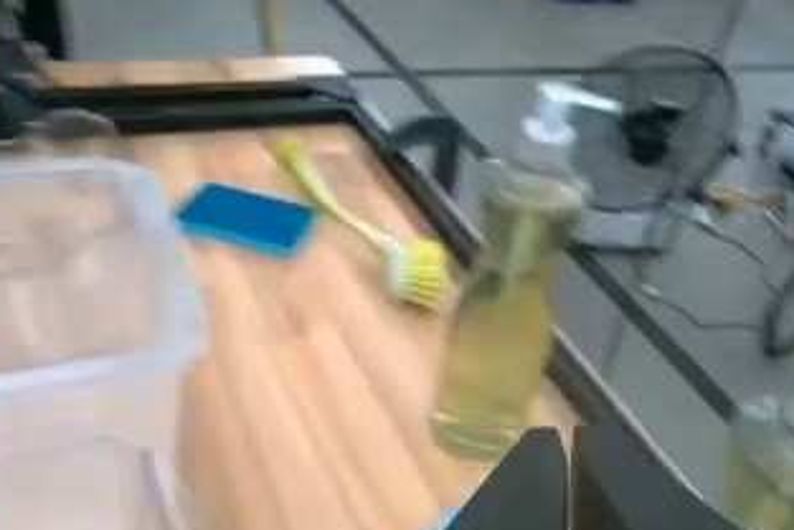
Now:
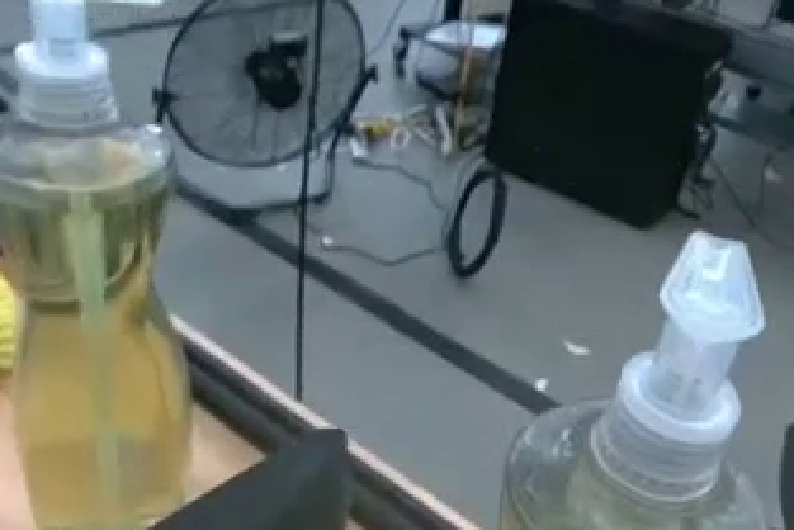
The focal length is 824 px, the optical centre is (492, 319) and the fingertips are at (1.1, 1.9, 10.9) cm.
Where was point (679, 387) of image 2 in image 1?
out of view
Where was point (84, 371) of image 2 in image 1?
[495, 321]
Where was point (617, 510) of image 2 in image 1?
out of view
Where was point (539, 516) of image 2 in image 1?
[753, 444]
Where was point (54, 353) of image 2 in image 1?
[484, 301]
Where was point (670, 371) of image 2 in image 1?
out of view
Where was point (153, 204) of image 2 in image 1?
[565, 225]
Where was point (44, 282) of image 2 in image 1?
[499, 257]
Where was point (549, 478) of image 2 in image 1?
[763, 429]
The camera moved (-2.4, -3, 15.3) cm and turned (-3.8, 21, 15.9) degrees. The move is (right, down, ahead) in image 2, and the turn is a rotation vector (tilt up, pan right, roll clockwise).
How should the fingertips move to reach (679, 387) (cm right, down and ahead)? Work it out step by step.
Same point in image 1: out of view, so can't triangulate
Depth by eye ≈ 16.4 cm
Right of the camera = (x − centre x) × depth ÷ focal length = (679 − 492) × 16.4 ÷ 824 = 3.7 cm
Down from the camera = (y − centre y) × depth ÷ focal length = (387 − 319) × 16.4 ÷ 824 = 1.4 cm
From the fingertips = (right, down, depth) − fingertips = (3.7, 1.4, 16.4) − (1.1, 1.9, 10.9) = (2.6, -0.5, 5.5) cm
Would closing now pinch that exact spot? no
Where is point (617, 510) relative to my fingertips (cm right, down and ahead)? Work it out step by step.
Same point in image 1: out of view, so can't triangulate
Depth by eye ≈ 17.5 cm
Right of the camera = (x − centre x) × depth ÷ focal length = (617 − 492) × 17.5 ÷ 824 = 2.7 cm
Down from the camera = (y − centre y) × depth ÷ focal length = (510 − 319) × 17.5 ÷ 824 = 4.1 cm
From the fingertips = (right, down, depth) − fingertips = (2.7, 4.1, 17.5) − (1.1, 1.9, 10.9) = (1.6, 2.2, 6.6) cm
Would closing now pinch that exact spot? no
